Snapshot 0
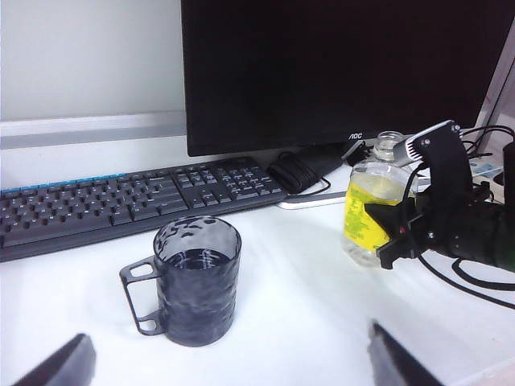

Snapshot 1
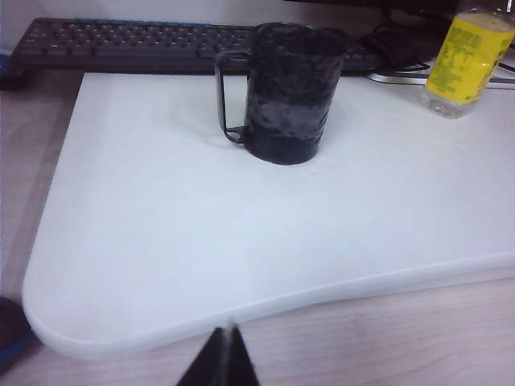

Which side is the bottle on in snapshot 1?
Right.
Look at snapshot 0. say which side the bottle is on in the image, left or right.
Right.
